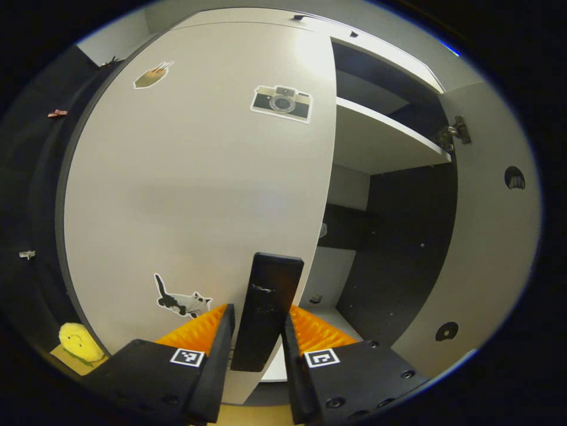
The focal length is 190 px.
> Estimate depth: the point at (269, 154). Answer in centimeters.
13.5 centimeters
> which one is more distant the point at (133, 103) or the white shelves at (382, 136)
the white shelves at (382, 136)
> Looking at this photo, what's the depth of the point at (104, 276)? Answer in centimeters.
11.0 centimeters
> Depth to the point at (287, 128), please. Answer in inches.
5.4 inches
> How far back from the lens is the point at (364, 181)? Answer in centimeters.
45.2 centimeters
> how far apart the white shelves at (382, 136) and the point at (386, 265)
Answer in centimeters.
28.3 centimeters
